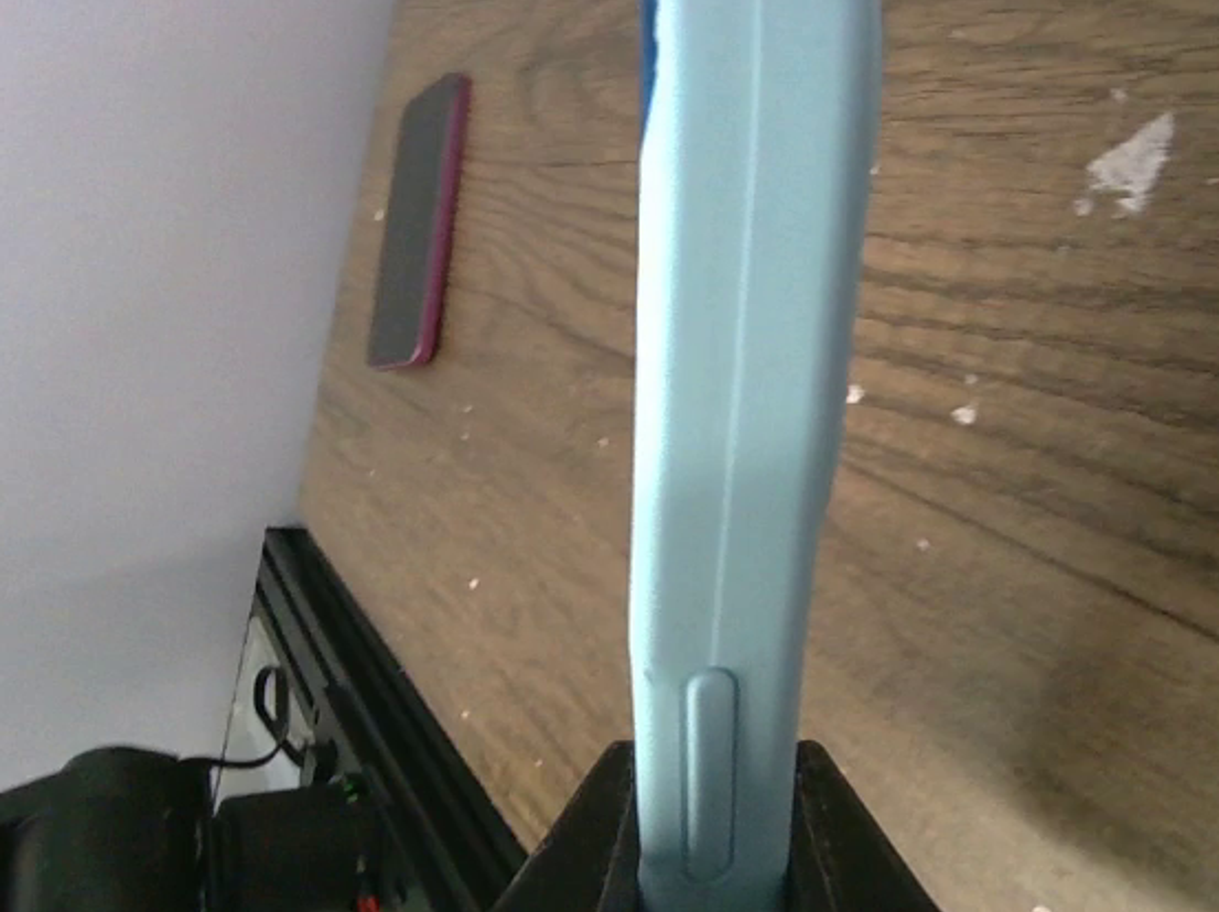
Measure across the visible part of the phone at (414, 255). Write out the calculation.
Real size ≈ 14.6 cm
Endpoints: (399, 365), (439, 80)
Size in the image = √((439 - 399)² + (365 - 80)²) = 288 px
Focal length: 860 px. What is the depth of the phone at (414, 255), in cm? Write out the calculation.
Depth = focal length × real size / size in the image = 860 × 14.6 / 288 = 43.6 cm
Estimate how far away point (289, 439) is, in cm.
63.0
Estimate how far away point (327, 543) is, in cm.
52.5
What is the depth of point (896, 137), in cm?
21.1
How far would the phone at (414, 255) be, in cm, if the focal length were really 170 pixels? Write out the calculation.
Depth = focal length × real size / size in the image = 170 × 14.6 / 288 = 8.6 cm
